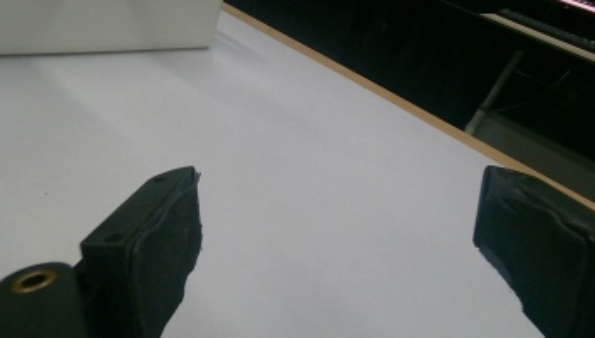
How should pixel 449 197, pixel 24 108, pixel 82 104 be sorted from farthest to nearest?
pixel 449 197
pixel 82 104
pixel 24 108

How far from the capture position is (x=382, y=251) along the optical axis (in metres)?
0.245

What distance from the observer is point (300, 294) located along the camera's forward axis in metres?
0.199

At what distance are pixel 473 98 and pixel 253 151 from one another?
1.717m

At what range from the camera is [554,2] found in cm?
135.7

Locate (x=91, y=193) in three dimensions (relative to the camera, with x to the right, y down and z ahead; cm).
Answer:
(-11.8, 1.4, 21.3)

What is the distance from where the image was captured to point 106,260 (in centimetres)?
6.2

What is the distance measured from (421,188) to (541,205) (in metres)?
0.255

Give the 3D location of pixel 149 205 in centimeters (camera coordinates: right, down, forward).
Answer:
(-3.0, 0.7, 7.6)

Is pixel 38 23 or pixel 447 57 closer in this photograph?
pixel 38 23

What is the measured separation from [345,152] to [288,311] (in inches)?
7.03

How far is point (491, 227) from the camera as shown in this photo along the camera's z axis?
0.091 metres

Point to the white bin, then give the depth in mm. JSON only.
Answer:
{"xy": [79, 5], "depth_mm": 311}

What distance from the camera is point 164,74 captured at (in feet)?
1.177

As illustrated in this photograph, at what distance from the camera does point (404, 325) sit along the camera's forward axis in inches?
7.95

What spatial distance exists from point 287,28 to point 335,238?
156.2 cm

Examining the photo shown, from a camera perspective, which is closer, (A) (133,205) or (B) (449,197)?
(A) (133,205)

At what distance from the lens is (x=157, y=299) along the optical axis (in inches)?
2.84
